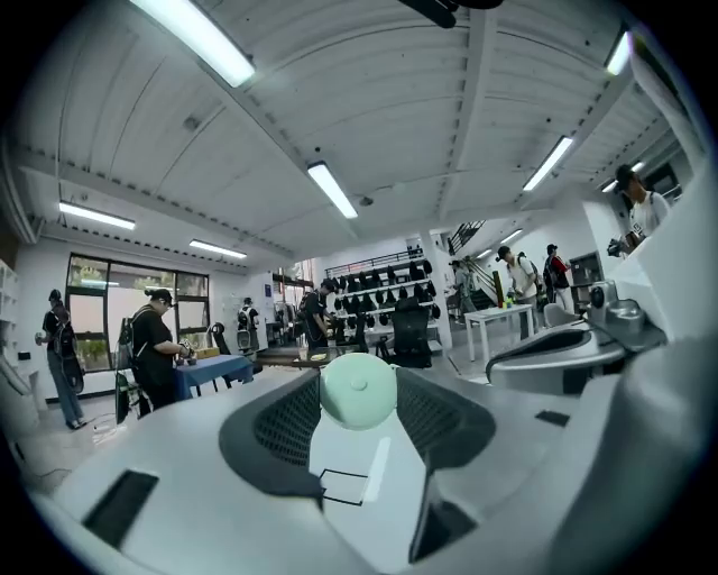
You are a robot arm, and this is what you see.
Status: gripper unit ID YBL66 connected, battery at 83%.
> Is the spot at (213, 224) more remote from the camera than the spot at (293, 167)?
Yep.
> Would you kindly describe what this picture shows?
A fisheye view from a gripper shows a bright white room where several people, many wearing caps and backpacks, stand near tables and shelves of dark items.
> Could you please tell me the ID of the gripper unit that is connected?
YBL66
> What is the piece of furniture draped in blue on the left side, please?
A table covered with a blue cloth
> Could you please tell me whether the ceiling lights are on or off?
The ceiling lights are switched on.
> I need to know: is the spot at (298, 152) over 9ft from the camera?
Nope.
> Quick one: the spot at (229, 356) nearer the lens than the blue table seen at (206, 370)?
Nope.
